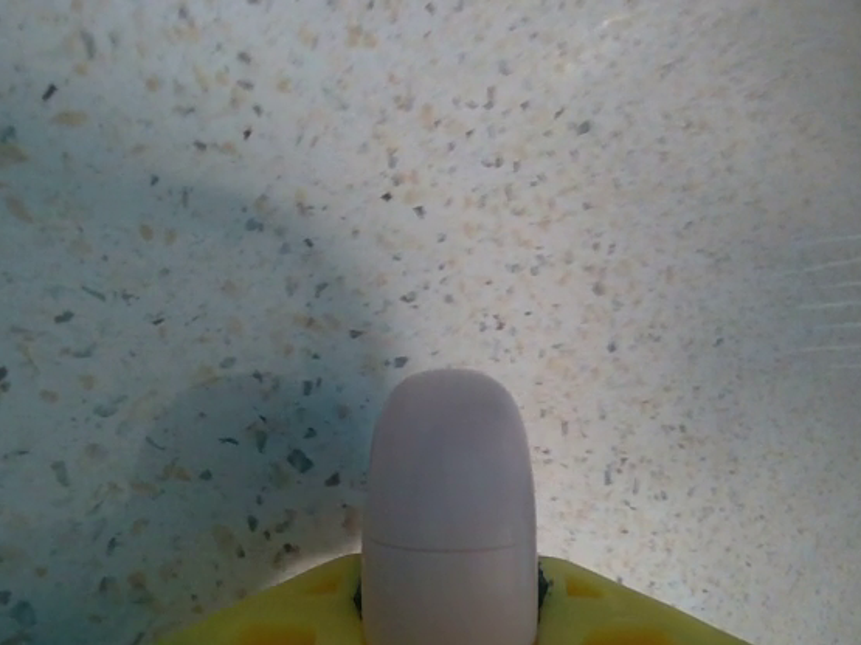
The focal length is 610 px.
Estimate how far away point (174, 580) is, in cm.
8.9
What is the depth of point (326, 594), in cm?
7.9
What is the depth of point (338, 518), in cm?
10.9
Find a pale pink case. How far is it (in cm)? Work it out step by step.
Location: (449, 495)
Opposite edges: (362, 555), (537, 555)
Apparent size = 537 - 362 = 175 px
Real size ~ 2.1 cm
Depth = focal length * real size / apparent size = 610 * 2.1 / 175 = 7.3 cm
